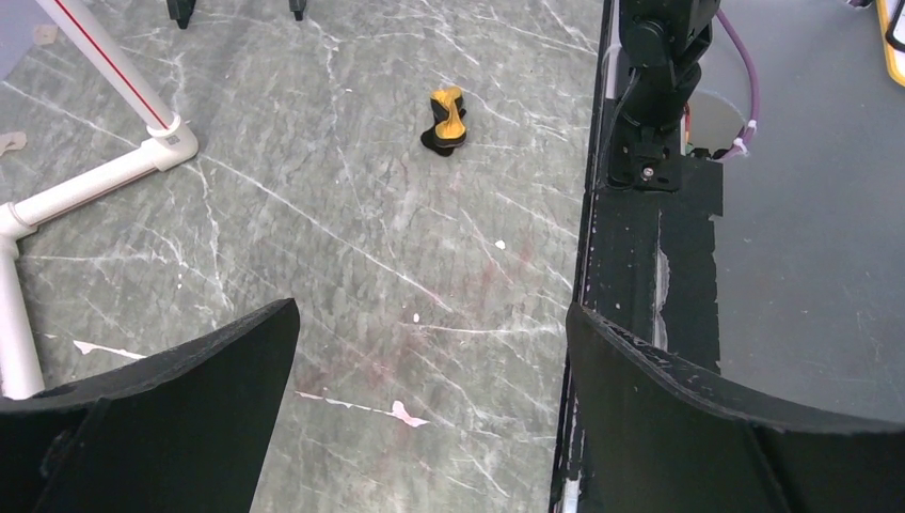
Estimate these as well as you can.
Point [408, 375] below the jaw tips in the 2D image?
Yes.

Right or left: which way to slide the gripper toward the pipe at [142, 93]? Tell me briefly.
Looks like left.

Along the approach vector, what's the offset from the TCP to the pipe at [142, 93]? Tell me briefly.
Around 29.4 centimeters forward.

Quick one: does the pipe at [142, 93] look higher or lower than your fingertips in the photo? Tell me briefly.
In the photo, the pipe at [142, 93] appears higher than the fingertips.

